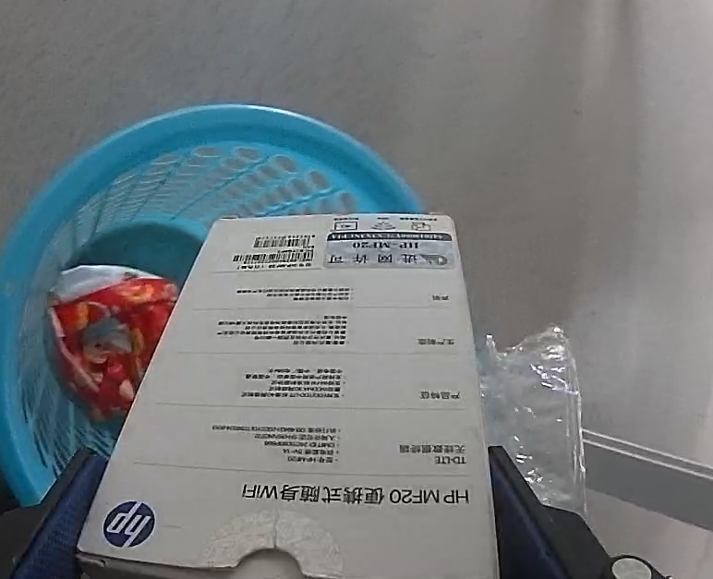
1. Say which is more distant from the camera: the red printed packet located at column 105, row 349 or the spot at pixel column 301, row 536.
red printed packet located at column 105, row 349
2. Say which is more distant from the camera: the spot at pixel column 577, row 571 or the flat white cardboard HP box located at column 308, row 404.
flat white cardboard HP box located at column 308, row 404
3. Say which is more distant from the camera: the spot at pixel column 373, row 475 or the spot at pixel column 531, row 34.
spot at pixel column 531, row 34
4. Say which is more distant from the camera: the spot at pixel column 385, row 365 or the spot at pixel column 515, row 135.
spot at pixel column 515, row 135
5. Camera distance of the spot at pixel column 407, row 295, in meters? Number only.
0.133
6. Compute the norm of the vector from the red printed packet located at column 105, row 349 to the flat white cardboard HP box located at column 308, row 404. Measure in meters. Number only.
0.342
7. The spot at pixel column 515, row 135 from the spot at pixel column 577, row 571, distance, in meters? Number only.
0.712
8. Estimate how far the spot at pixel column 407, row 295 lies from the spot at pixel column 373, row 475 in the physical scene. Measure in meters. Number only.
0.049
